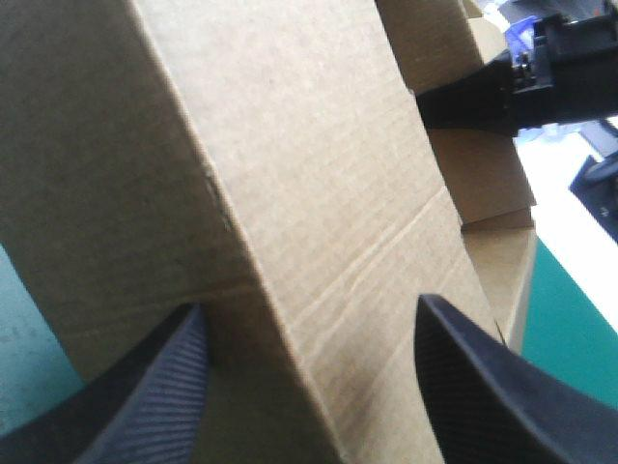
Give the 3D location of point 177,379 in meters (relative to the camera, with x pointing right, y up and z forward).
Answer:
(-0.025, -0.034, 0.095)

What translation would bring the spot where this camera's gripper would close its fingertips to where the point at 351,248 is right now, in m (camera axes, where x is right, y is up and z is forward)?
(0.013, 0.019, 0.024)

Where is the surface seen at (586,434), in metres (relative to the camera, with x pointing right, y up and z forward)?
(0.036, -0.029, 0.062)

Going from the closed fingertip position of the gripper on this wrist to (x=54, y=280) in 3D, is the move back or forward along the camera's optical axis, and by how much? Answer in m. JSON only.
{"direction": "forward", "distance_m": 0.026}

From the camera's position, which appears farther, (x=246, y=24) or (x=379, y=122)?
(x=379, y=122)

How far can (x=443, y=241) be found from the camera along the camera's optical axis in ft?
0.705

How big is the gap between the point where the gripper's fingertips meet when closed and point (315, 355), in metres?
0.005

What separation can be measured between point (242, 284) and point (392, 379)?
63 millimetres

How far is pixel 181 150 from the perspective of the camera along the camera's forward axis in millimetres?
103

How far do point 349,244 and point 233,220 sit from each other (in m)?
0.049

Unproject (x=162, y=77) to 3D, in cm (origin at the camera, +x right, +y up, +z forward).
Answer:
(-2.9, 2.7, 9.9)

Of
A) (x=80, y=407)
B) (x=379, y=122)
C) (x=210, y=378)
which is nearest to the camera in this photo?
(x=80, y=407)

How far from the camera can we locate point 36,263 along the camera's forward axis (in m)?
0.147

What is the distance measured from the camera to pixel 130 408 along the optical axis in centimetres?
7.4

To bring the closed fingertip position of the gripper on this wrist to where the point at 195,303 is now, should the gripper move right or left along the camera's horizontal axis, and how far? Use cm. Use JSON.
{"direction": "left", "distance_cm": 2.8}

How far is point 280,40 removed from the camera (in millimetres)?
140

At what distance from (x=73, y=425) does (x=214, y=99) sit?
0.070 m

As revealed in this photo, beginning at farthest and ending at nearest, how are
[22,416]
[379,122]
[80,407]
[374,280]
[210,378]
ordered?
[22,416], [379,122], [374,280], [210,378], [80,407]

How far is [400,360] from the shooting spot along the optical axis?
15.1 cm

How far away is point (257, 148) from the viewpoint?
118 millimetres

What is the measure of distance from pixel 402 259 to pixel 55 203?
0.112m

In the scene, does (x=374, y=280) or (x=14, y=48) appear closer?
(x=14, y=48)

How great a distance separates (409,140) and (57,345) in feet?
1.011

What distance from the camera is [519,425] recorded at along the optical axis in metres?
0.066

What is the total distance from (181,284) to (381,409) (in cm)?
6.6

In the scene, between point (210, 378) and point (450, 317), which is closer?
point (450, 317)

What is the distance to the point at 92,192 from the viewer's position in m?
0.122
